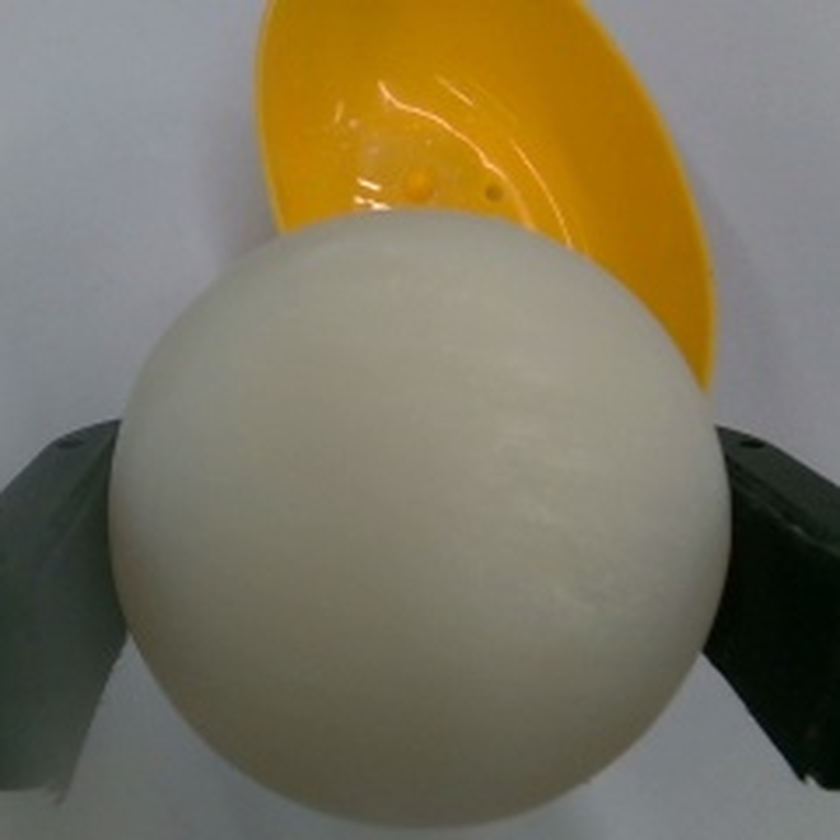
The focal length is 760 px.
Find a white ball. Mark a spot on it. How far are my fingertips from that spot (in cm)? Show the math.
Where the fingertips would meet: at (394, 463), depth ≈ 11.2 cm
White ball: at (421, 491), depth ≈ 6.8 cm
Forward = object depth − fingertip depth = 6.8 − 11.2 = -4.4 cm
Right of the fingertips ≈ -0.1 cm
Down from the fingertips ≈ 0.0 cm
Distance = √(forward² + right² + down²) = √((-4.4)² + (-0.1)² + 0.0²) = 4.4 cm
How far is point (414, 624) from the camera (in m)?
0.07
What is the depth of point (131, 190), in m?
0.20
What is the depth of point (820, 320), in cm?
19.6
